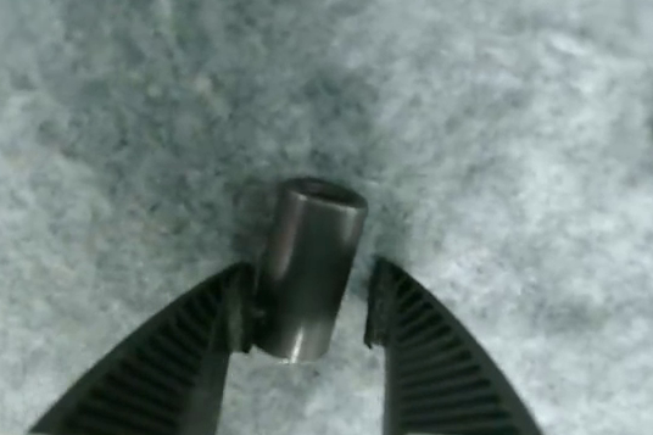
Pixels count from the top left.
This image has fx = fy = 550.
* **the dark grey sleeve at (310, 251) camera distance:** 4 inches.
